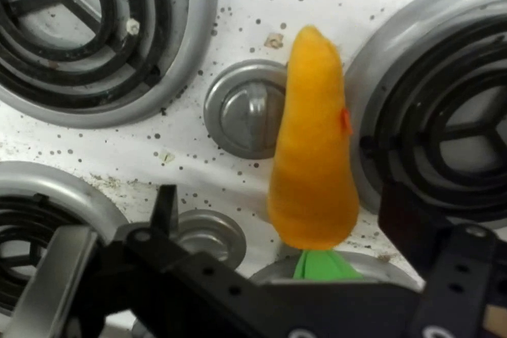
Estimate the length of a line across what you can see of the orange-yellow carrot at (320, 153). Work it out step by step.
True span ≈ 3.3 cm
Endpoints: (274, 154), (349, 153)
Span in pixels = sqrt((349 - 274)^2 + (154 - 153)^2) = 75 px
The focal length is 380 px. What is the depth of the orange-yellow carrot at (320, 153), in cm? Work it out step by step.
Distance from the camera = focal length * true span / span in pixels = 380 * 3.3 / 75 = 16.7 cm
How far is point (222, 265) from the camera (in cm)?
9.6
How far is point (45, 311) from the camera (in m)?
0.09
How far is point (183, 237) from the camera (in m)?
0.23
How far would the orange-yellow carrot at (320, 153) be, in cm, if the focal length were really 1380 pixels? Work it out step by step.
Distance from the camera = focal length * true span / span in pixels = 1380 * 3.3 / 75 = 60.7 cm
